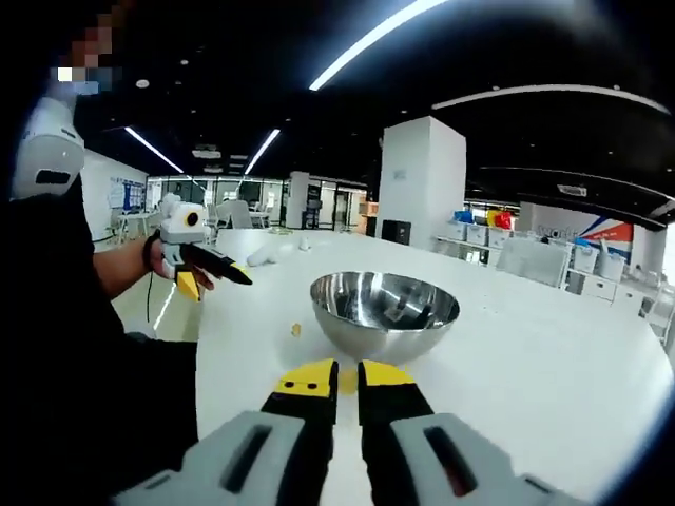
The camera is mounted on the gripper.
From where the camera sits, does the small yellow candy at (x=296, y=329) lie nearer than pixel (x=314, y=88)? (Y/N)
Y
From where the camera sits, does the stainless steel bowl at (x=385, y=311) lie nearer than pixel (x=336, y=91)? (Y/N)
Y
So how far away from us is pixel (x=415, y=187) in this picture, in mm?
Maybe 3054 millimeters.
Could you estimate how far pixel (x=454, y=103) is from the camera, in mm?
2434 millimeters from the camera.
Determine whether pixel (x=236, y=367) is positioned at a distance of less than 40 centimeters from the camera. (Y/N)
Y
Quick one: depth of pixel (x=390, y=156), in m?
Roughly 3.427 meters.
